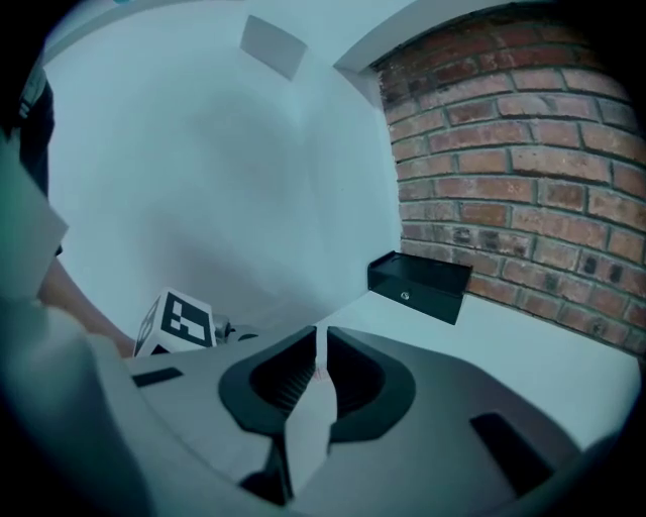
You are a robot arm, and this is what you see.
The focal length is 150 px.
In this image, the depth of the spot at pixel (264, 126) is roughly 35.1cm.
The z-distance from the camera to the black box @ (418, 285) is 29.7cm.
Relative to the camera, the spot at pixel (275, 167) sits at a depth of 39.6cm.
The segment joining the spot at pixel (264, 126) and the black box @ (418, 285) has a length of 58.2cm.
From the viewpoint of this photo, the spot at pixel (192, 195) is 31.0cm away.
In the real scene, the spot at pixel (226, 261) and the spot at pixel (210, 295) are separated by 11.7cm, point to point.
